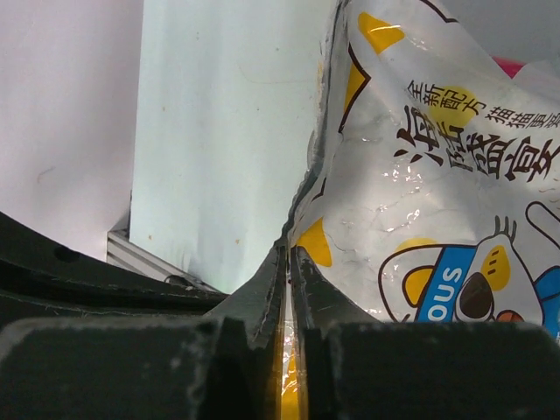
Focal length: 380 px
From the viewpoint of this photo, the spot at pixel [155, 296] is 15.3cm away.
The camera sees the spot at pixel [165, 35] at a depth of 58.8cm.
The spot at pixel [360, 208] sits 16.1cm from the camera.
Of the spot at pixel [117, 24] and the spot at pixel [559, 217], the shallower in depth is the spot at pixel [559, 217].
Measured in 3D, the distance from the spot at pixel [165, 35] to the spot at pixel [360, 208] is 54.8cm.
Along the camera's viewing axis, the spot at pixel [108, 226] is 74.8cm out.
